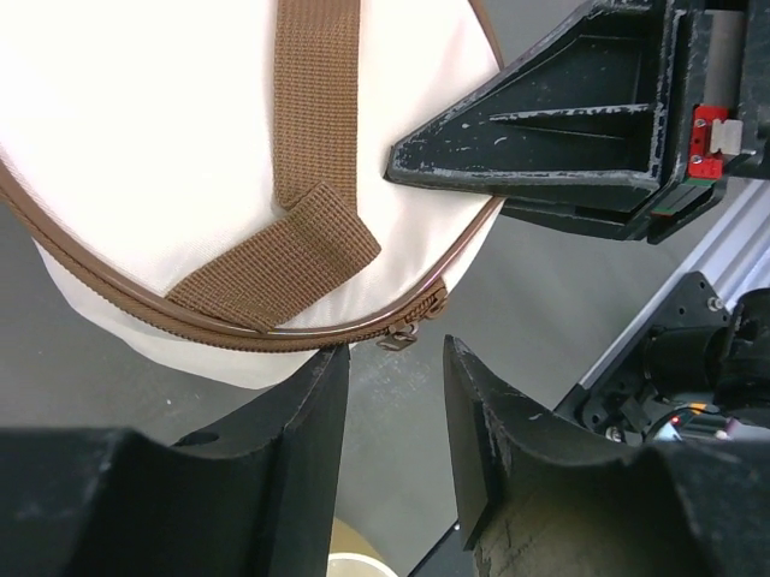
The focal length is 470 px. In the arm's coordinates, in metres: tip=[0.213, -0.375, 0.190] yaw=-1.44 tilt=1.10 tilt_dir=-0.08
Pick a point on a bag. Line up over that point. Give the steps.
Bag: at (196, 147)
Spot straight below the gripper: (394, 349)
Gap right in the picture ~ -0.062 m
Gap up in the picture ~ 0.055 m
Picture right, in the arm's axes = (cos(yaw), sin(yaw)) = (cos(-1.44), sin(-1.44)) = (0.130, -0.991)
Picture up, in the arm's axes = (-sin(yaw), cos(yaw)) = (0.991, 0.130)
Move = gap right * picture right + gap up * picture up = -0.062 * (0.130, -0.991) + 0.055 * (0.991, 0.130) = (0.046, 0.069) m
Target = tip + move = (0.213, -0.375) + (0.046, 0.069) = (0.259, -0.306) m
Distance to move = sqrt(0.046**2 + 0.069**2) = 0.083 m
Lined up to begin with (within 0.02 m)? 0.083 >= 0.02, so no
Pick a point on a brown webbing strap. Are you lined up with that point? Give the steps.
Brown webbing strap: at (295, 261)
Spot straight below the gripper: (394, 349)
Gap right in the picture ~ -0.034 m
Gap up in the picture ~ 0.023 m
Picture right, in the arm's axes = (cos(yaw), sin(yaw)) = (cos(-1.44), sin(-1.44)) = (0.130, -0.991)
Picture up, in the arm's axes = (-sin(yaw), cos(yaw)) = (0.991, 0.130)
Move = gap right * picture right + gap up * picture up = -0.034 * (0.130, -0.991) + 0.023 * (0.991, 0.130) = (0.018, 0.037) m
Target = tip + move = (0.213, -0.375) + (0.018, 0.037) = (0.231, -0.338) m
Distance to move = sqrt(0.018**2 + 0.037**2) = 0.041 m
Lined up (within 0.02 m)? 0.041 >= 0.02, so no
